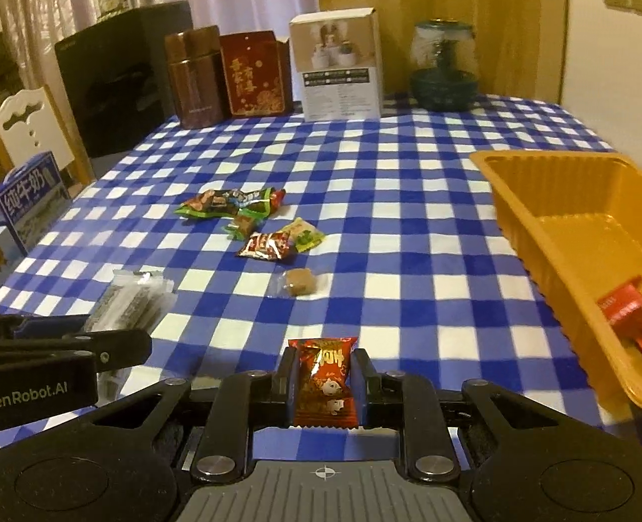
[request] What is the Euclidean distance between the point at [103, 480] and the point at [209, 180]? Measure in centimeters.
[reply] 46
[request] Which one is closer to the lens, the point at [103, 480] or the point at [172, 357], in this image?
[reply] point at [103, 480]
[request] How far does the camera sit from the point at [238, 444]? Measure in centimeters.
[reply] 6
[request] what's the real distance the point at [172, 357] to the point at [470, 253]
Measure in centimeters.
[reply] 25
[request] distance the point at [553, 263] and the point at [238, 444]
Measure in centimeters.
[reply] 21
[request] depth of the point at [553, 263]
Measure in centimeters.
[reply] 19
